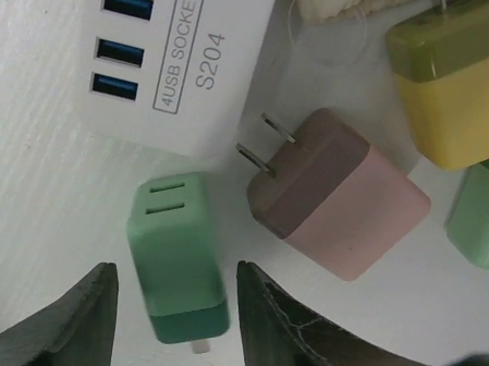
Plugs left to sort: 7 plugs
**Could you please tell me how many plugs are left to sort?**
There are 7 plugs left to sort.

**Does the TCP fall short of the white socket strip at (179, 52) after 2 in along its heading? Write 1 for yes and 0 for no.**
0

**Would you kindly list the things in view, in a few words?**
USB socket strip, several coloured plugs, gripper fingers

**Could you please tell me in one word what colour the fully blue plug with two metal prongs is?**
Pink

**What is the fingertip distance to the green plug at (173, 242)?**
Estimated at 0.6 in.

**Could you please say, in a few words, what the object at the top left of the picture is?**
A white USB socket unit

